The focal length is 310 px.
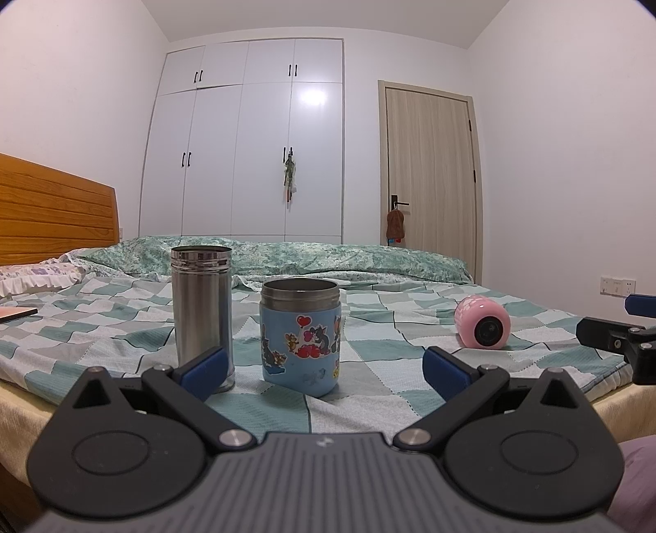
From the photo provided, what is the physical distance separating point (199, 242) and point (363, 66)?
2118 mm

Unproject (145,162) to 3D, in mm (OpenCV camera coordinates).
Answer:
(-1588, -967, 2205)

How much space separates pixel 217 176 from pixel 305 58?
4.306 feet

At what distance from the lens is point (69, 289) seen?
2.566ft

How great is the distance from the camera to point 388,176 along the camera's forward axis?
2314 millimetres

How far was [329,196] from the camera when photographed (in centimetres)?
230.4

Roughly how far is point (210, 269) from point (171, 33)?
126.17 inches

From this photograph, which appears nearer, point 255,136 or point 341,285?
point 341,285

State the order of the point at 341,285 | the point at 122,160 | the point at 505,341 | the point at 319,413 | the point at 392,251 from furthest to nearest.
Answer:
the point at 122,160
the point at 392,251
the point at 341,285
the point at 505,341
the point at 319,413

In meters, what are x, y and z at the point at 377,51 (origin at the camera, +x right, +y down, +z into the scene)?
(0.449, -2.014, 2.229)

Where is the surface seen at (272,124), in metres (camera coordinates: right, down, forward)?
(-0.444, -1.196, 2.238)

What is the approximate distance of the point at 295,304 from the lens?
10.66 inches

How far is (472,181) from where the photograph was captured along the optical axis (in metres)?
2.349

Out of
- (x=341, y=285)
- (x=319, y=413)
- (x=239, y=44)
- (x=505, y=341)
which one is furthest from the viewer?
(x=239, y=44)

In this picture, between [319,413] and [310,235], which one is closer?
[319,413]

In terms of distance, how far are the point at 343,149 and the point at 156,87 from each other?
6.187 feet

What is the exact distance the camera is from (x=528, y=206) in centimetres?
178.5

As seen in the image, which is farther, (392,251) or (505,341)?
(392,251)

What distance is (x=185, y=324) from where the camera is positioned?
269 mm

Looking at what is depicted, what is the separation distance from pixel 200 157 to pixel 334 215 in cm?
120.7

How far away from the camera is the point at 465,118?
2.306 metres

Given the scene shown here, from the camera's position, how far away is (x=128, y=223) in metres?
2.082

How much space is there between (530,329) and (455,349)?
0.210 meters
